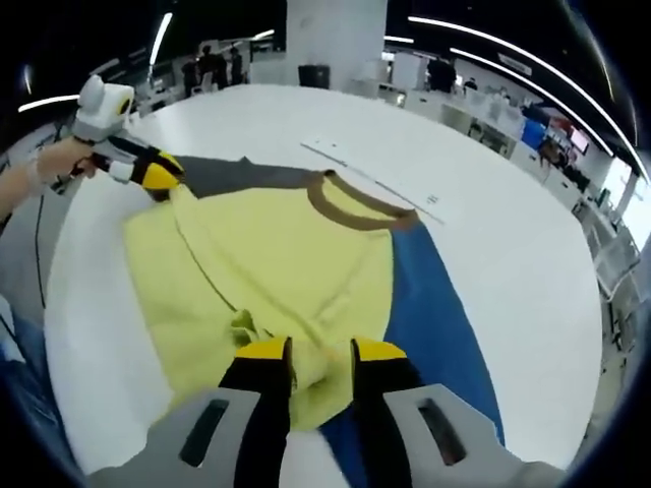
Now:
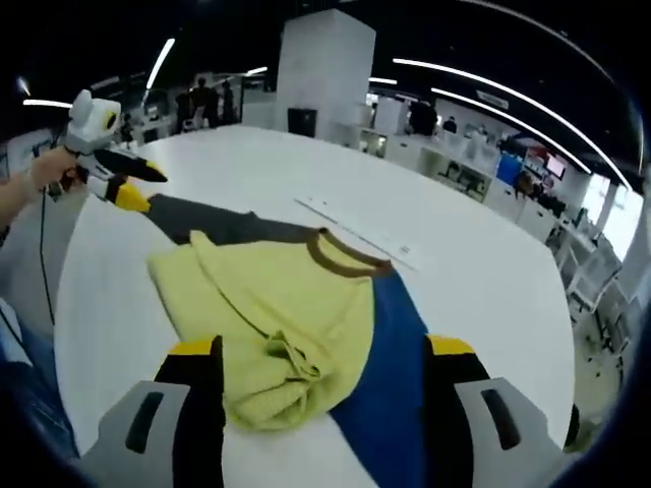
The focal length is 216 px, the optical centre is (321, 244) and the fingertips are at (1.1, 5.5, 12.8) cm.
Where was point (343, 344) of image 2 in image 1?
[345, 324]
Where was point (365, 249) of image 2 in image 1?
[383, 196]
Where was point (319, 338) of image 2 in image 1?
[309, 319]
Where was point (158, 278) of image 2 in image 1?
[128, 244]
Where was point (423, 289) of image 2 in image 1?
[456, 248]
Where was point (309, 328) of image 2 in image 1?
[297, 305]
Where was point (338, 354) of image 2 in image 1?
[334, 342]
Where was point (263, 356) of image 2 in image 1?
[230, 342]
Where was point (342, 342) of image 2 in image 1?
[343, 321]
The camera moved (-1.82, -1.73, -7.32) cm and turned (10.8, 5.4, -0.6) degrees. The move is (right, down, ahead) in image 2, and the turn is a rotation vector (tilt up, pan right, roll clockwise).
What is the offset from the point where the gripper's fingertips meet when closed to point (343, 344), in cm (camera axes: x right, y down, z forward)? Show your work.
Match in image 1: (345, 324)
Lens distortion: too large to triangulate
Estimated depth ≈ 20.1 cm
Right of the camera ≈ 2.2 cm
Down from the camera ≈ 10.0 cm
Offset = (right, down, depth) - fingertips = (2.2, 10.0, 20.1) - (1.1, 5.5, 12.8) = (1.1, 4.5, 7.3) cm
Is that point where the fingertips would close? no
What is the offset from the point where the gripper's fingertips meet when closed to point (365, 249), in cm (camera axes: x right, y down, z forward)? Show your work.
Match in image 1: (383, 196)
Lens distortion: too large to triangulate
Estimated depth ≈ 34.8 cm
Right of the camera = (x - centre x) * depth / focal length = (365 - 321) * 34.8 / 216 = 7.1 cm
Down from the camera = (y - centre y) * depth / focal length = (249 - 244) * 34.8 / 216 = 0.8 cm
Offset = (right, down, depth) - fingertips = (7.1, 0.8, 34.8) - (1.1, 5.5, 12.8) = (6.0, -4.7, 22.0) cm
Is that point where the fingertips would close? no
